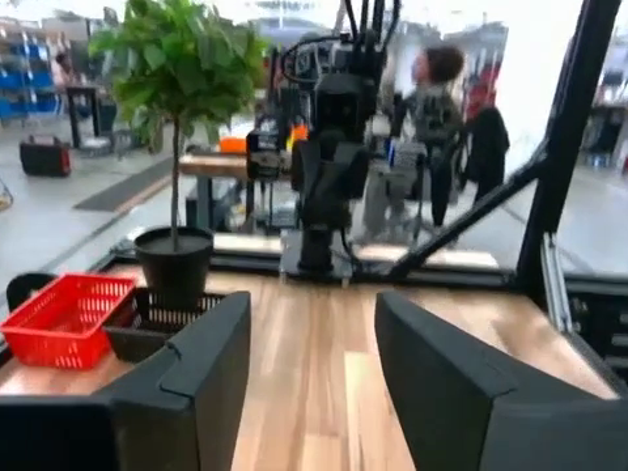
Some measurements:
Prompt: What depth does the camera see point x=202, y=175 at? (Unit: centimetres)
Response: Around 180.0 centimetres.

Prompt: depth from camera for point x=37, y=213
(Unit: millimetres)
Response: Around 3331 millimetres.

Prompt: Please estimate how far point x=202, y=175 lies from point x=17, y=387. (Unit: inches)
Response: I get 55.8 inches.

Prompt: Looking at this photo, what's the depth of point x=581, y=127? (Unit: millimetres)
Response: 681 millimetres or so.

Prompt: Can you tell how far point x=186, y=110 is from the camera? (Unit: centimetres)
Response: 53.9 centimetres.

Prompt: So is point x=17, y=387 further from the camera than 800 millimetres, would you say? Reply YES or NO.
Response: NO

